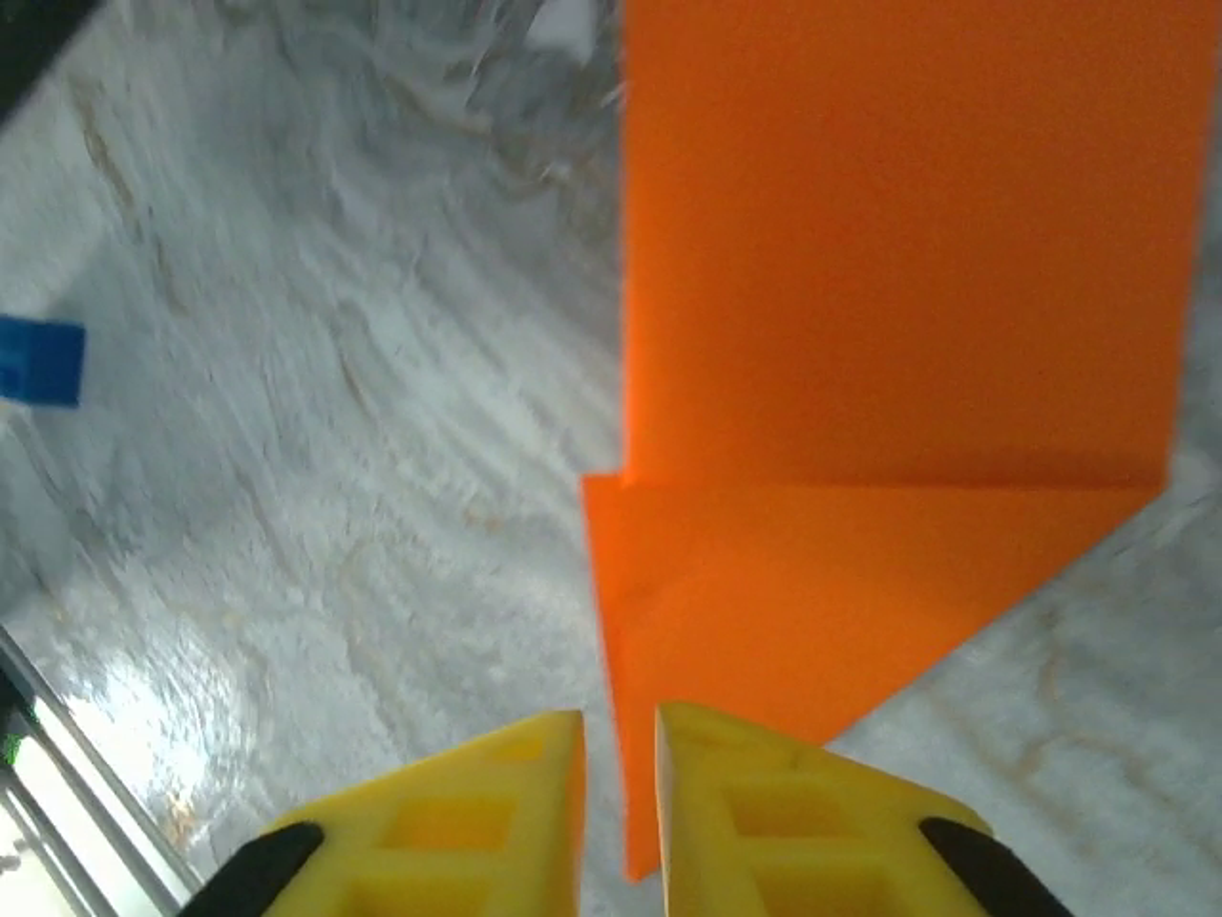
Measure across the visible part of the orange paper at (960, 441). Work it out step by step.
Actual size ≈ 10.2 cm
Endpoints: (626, 413), (1170, 460)
Size in the image = √((1170 - 626)² + (460 - 413)²) = 546 px
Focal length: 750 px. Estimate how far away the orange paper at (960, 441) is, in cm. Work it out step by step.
Depth = focal length · actual size / size in the image = 750 · 10.2 / 546 = 14.0 cm
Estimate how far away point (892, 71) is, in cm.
14.3
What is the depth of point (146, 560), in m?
0.266
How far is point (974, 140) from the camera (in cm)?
13.7
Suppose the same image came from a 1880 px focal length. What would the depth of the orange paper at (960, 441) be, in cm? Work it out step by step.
Depth = focal length · actual size / size in the image = 1880 · 10.2 / 546 = 35.1 cm
